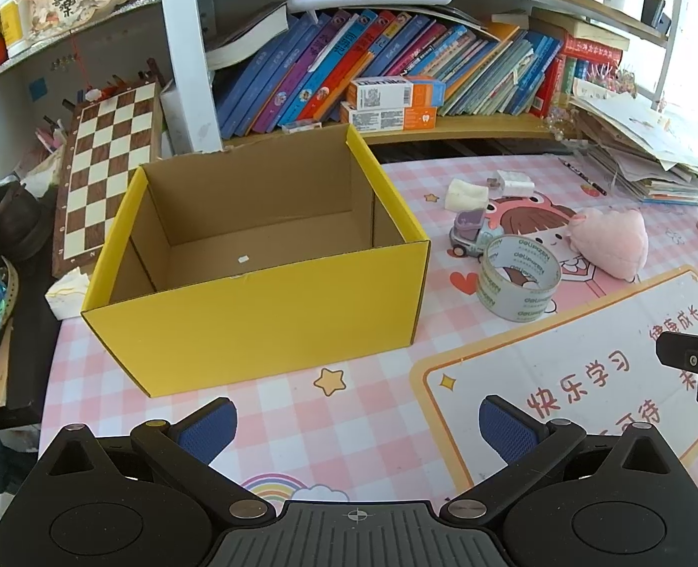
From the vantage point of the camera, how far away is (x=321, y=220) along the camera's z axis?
0.447m

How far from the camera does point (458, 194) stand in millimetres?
448

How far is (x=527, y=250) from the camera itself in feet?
1.208

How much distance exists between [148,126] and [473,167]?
1.601ft

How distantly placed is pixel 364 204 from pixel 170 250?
242mm

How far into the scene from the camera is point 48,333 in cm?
32.2

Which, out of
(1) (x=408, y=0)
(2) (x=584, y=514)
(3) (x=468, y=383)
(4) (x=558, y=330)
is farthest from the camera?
(1) (x=408, y=0)

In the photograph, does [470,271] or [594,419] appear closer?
[594,419]

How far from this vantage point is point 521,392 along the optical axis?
0.939 feet

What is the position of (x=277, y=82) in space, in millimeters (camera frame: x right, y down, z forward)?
(-110, -310, 507)

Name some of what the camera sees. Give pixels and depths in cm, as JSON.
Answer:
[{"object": "chessboard", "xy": [108, 165], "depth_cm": 39.3}]

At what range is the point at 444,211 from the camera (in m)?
0.468

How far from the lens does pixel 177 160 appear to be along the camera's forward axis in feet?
1.171

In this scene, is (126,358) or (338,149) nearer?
(126,358)

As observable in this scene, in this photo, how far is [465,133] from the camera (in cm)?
57.7

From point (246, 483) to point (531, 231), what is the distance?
0.430m

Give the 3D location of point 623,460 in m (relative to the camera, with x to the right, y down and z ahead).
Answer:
(0.063, 0.039, 0.061)

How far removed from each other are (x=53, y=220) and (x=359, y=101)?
1.523 feet
